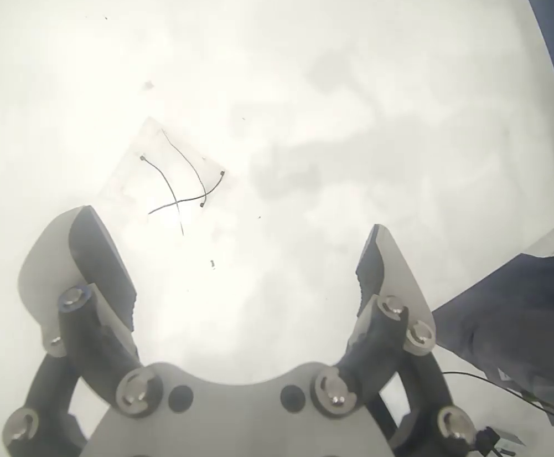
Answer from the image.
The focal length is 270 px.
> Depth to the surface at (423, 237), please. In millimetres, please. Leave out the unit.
354
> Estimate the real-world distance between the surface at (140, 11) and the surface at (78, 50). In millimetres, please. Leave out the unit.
77
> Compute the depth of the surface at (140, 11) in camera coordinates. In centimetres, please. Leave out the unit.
24.0
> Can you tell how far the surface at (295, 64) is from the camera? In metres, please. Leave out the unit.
0.284
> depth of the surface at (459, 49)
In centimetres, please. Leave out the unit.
31.8
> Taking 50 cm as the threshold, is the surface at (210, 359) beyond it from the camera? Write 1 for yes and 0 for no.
0
